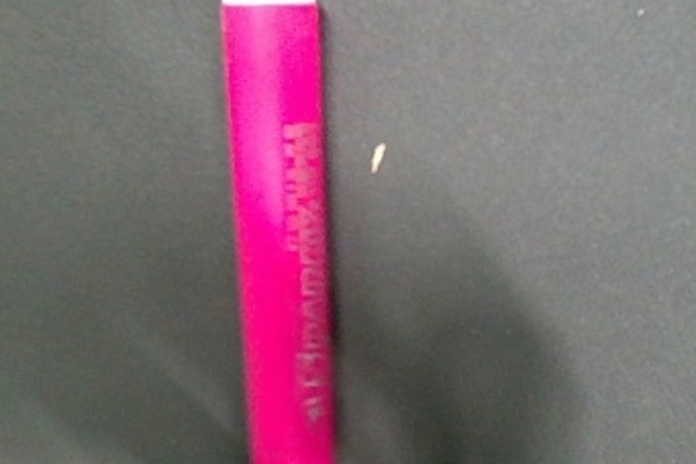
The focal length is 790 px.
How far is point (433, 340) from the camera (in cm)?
14.7
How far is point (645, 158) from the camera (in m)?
0.13
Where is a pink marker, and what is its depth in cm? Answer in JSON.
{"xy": [270, 13], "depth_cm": 12.2}
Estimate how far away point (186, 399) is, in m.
0.16
